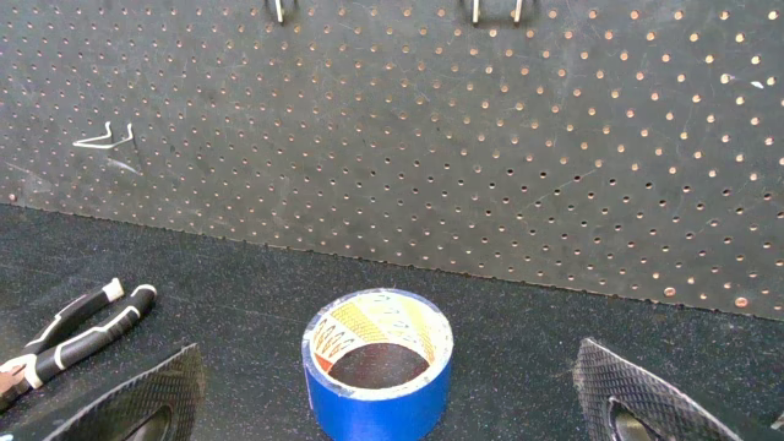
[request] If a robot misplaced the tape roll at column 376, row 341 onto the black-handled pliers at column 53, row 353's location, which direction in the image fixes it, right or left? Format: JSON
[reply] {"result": "right"}
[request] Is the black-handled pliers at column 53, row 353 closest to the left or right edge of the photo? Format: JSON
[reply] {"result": "left"}
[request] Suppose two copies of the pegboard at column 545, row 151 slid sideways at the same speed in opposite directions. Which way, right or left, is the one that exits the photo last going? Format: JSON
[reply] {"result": "left"}
